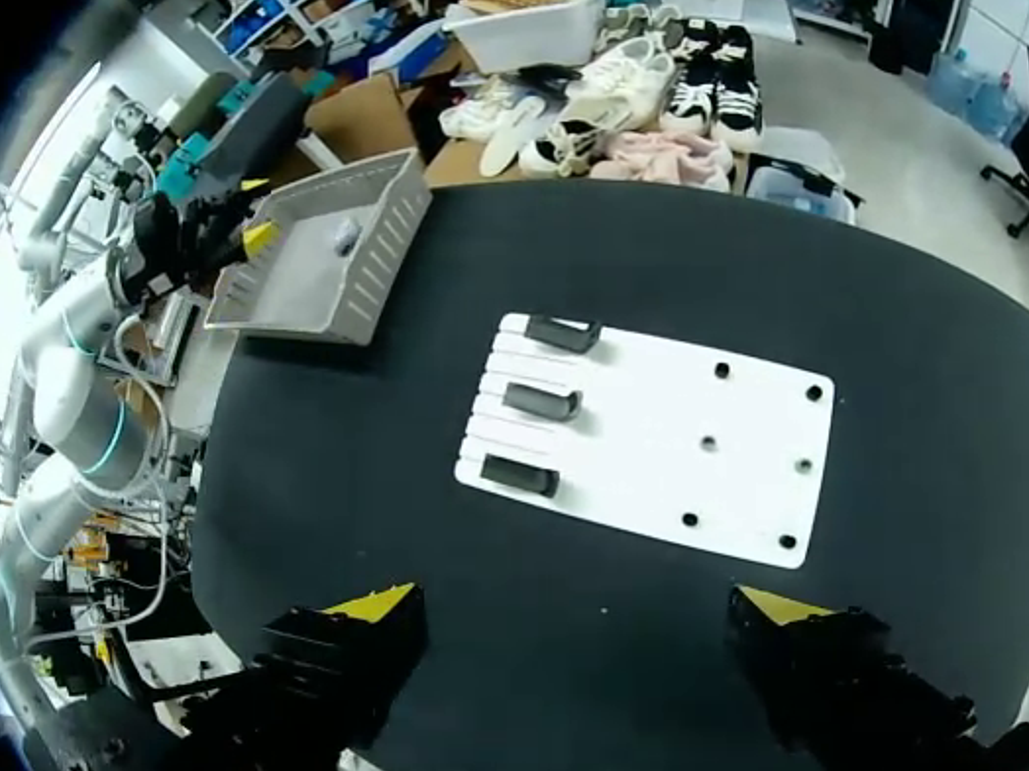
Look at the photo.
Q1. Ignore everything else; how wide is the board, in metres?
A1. About 0.160 m.

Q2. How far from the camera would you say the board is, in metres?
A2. About 0.323 m.

